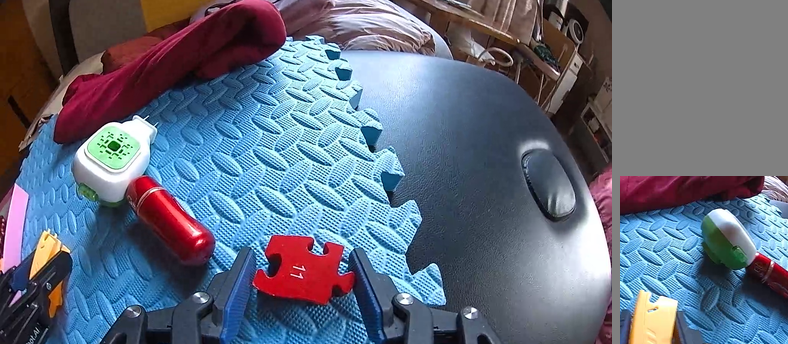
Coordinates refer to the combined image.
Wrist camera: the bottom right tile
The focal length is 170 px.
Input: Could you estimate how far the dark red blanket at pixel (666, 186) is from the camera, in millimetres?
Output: 217
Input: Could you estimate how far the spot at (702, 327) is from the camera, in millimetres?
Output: 130
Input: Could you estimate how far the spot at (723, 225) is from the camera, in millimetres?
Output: 138
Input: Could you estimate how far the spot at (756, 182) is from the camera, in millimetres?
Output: 265
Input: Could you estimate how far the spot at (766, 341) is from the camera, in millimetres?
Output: 136
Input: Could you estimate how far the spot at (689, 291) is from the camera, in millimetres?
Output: 149
